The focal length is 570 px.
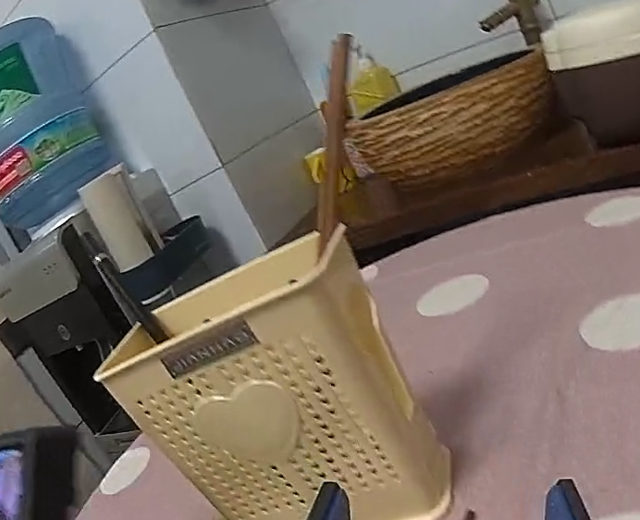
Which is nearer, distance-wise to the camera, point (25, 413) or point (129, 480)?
point (129, 480)

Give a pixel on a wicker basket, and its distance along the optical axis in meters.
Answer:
(456, 125), 0.820 meters

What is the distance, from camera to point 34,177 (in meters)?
0.969

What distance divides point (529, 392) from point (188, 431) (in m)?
0.214

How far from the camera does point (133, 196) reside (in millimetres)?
951

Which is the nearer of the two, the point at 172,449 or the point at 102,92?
the point at 172,449

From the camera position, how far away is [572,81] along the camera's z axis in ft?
2.234

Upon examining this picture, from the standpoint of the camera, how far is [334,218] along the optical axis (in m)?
0.296

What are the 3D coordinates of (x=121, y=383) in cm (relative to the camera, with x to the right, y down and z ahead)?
(-10.5, 5.9, 27.8)

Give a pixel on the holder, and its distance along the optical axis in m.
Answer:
(278, 400), 0.266 m

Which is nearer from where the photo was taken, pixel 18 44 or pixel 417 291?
pixel 417 291

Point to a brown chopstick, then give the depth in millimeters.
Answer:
(333,142), 295 millimeters

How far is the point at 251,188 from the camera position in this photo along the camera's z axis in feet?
3.654

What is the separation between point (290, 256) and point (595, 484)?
0.662 feet

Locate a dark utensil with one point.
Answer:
(126,298)

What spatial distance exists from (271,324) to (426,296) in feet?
1.063

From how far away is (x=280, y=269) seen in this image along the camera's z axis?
314 millimetres

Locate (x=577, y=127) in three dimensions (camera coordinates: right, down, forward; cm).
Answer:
(41.3, -23.4, 86.1)

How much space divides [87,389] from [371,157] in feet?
2.458

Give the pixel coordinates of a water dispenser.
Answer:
(25,125)

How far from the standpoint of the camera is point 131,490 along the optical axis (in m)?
0.506

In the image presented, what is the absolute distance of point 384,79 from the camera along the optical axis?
48.33 inches
